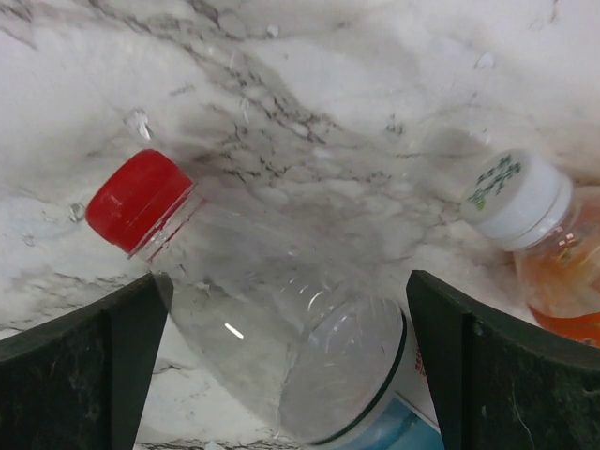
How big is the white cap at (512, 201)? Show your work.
Physical size ~ 2.8 cm
Opposite edges: (487, 236), (545, 159)
Size in pixels = sqrt((545 - 487)**2 + (236 - 159)**2) = 96 px
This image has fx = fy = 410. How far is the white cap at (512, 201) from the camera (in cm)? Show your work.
Depth = focal length * physical size / size in pixels = 410 * 2.8 / 96 = 12.0 cm
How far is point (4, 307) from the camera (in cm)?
17.6
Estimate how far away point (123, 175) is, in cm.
12.1
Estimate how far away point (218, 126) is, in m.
0.154
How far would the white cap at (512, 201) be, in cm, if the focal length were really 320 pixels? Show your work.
Depth = focal length * physical size / size in pixels = 320 * 2.8 / 96 = 9.3 cm
